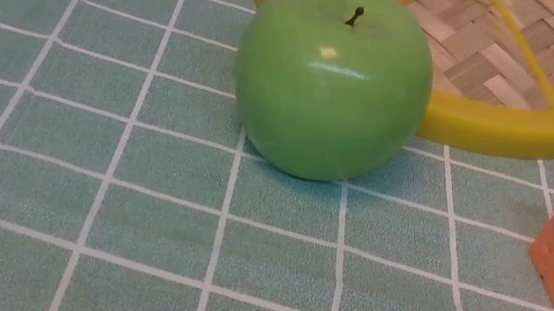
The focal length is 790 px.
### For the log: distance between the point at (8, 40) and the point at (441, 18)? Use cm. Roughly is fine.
It's about 21 centimetres.

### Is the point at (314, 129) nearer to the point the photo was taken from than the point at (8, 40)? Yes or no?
yes

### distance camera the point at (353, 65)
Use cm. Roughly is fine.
Somewhere near 30 centimetres.

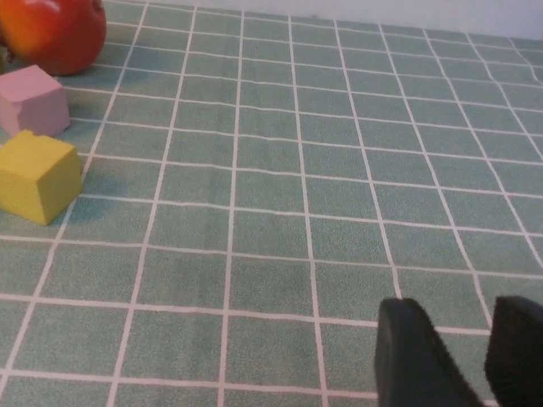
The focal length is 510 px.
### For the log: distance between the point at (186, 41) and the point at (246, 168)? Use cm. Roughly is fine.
It's about 19 centimetres.

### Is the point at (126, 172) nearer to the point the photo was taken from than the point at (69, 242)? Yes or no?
no

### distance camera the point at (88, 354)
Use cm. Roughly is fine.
Somewhere near 24 centimetres.

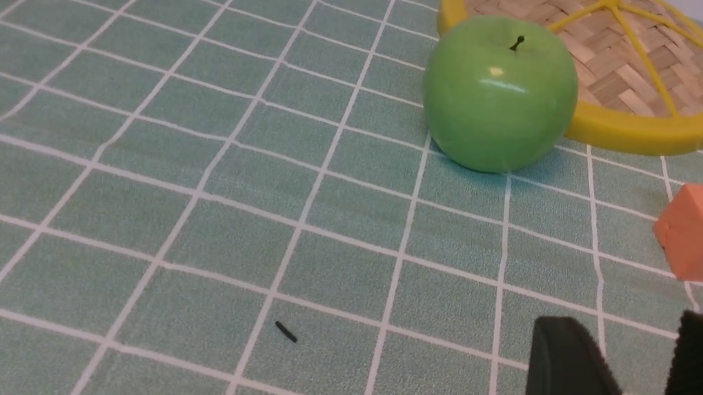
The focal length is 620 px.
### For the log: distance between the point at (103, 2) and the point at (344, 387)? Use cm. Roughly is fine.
It's about 28 centimetres.

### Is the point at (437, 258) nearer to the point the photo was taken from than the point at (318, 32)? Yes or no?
yes

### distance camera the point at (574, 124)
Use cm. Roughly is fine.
Somewhere near 36 centimetres.

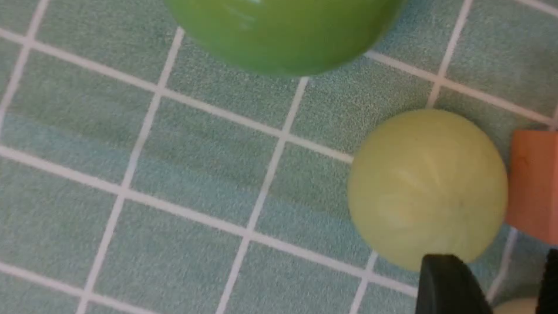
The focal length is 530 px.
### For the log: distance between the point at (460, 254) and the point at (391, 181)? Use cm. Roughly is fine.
It's about 3 centimetres.

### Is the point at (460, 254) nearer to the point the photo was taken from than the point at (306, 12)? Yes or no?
no

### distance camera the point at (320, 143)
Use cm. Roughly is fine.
Somewhere near 20 centimetres.

